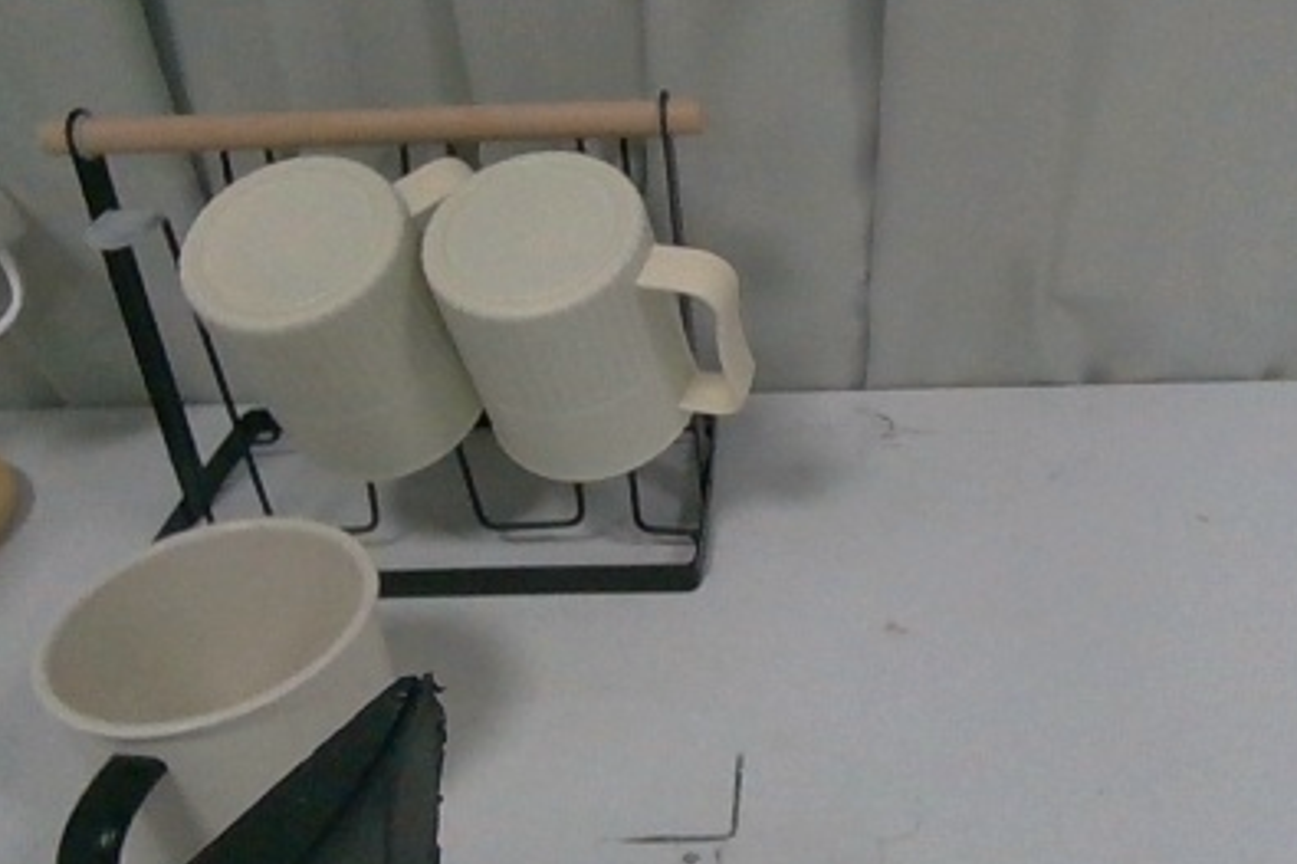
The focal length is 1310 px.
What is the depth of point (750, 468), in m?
0.58
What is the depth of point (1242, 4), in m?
0.51
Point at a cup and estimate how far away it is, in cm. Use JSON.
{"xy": [556, 284], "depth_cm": 41.4}
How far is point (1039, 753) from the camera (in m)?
0.44
